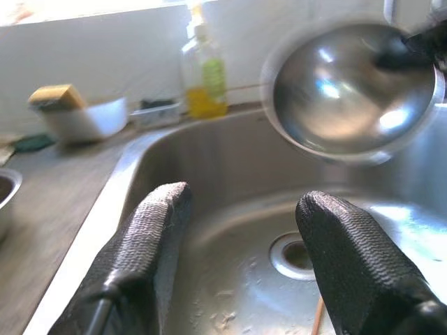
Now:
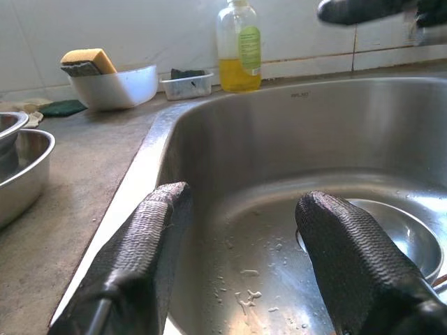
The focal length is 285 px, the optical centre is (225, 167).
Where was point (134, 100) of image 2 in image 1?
[104, 132]
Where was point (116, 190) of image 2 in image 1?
[80, 227]
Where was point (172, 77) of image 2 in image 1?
[141, 108]
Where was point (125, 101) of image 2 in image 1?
[95, 134]
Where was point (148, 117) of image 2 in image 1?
[118, 148]
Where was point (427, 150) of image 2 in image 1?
[384, 164]
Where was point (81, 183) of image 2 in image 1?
[46, 223]
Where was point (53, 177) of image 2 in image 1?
[17, 219]
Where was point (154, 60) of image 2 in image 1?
[123, 92]
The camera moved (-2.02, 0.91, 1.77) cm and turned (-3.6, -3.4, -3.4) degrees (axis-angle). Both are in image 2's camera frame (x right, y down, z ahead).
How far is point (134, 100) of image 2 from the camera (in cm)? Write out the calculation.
Match in image 1: (104, 132)
Lens distortion: small
Without the rotation = (104, 132) rotated by (3.6, 3.4, 3.4) degrees = (125, 108)
Shift in x = 125 - 134 = -9 px, too small to triangulate
Depth by eye ≈ 42.8 cm
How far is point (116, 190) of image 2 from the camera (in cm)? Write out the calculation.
Match in image 1: (80, 227)
Lens distortion: small
Without the rotation = (80, 227) rotated by (3.6, 3.4, 3.4) degrees = (99, 199)
Shift in x = 99 - 116 = -17 px
Pixels from centre = 99 - 225 = -126 px
Depth = (focal length × move right - pixels from centre × move ahead) / shift = (285 × (-2.02) - (-126) × 1.77) / (-17) = (-575.7 - (-223.02)) / (-17) = -352.68 / (-17) = 20.7 cm
